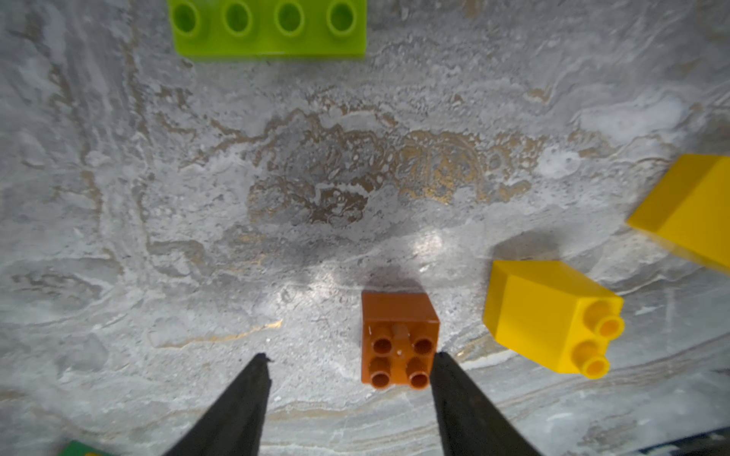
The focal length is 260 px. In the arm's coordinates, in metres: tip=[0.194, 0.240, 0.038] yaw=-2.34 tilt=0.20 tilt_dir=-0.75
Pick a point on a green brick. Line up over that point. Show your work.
Green brick: pixel (219, 29)
Spot straight below the gripper: (355, 315)
Gap right in the image ≈ -0.045 m
Gap up in the image ≈ 0.110 m
Image right, in the arm's axes = (cos(yaw), sin(yaw)) = (cos(-2.34), sin(-2.34)) = (-0.696, -0.718)
Image up, in the arm's axes = (-sin(yaw), cos(yaw)) = (0.718, -0.696)
Move = gap right * image right + gap up * image up = -0.045 * (-0.696, -0.718) + 0.110 * (0.718, -0.696) = (0.110, -0.044) m
Target = tip + move = (0.194, 0.240) + (0.110, -0.044) = (0.304, 0.196) m
Length of the move = sqrt(0.110^2 + (-0.044)^2) = 0.118 m
Lined up before the move (within 0.02 m)? 0.118 >= 0.02, so no
